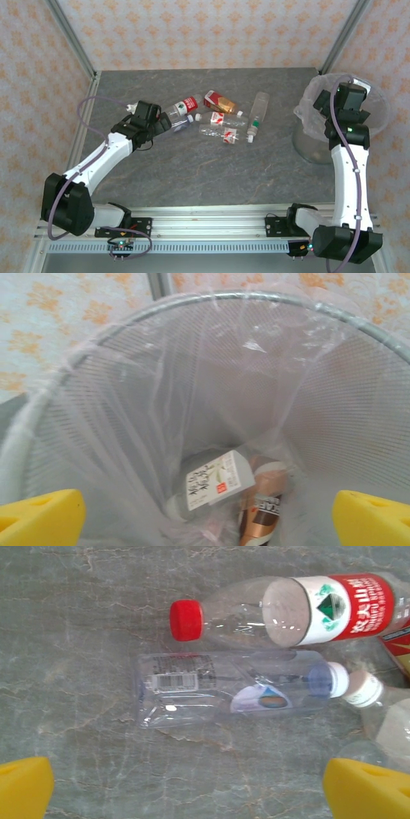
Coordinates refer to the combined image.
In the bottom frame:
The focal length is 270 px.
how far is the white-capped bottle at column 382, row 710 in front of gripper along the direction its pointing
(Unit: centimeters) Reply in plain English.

13.2 cm from the fingertips.

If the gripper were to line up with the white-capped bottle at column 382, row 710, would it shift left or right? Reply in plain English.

For the white-capped bottle at column 382, row 710, it's right.

